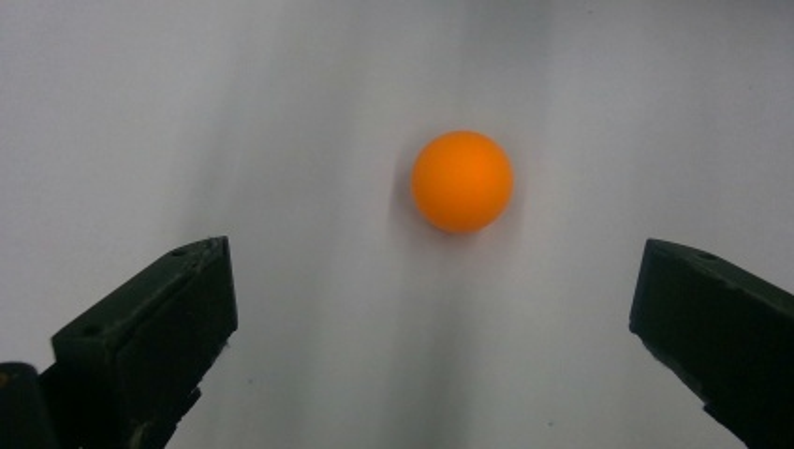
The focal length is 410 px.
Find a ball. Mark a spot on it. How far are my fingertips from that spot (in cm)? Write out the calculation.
Where the fingertips would meet: pixel (431, 251), depth ≈ 11.4 cm
Ball: pixel (461, 180), depth ≈ 14.9 cm
Ahead = object depth - fingertip depth = 14.9 - 11.4 = 3.5 cm
Right of the fingertips ≈ 1.4 cm
Down from the fingertips ≈ -2.4 cm
Total distance = sqrt(ahead^2 + right^2 + down^2) = sqrt(3.5^2 + 1.4^2 + (-2.4)^2) = 4.5 cm
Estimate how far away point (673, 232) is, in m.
0.174
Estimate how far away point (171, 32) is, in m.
0.215
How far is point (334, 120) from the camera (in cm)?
19.8
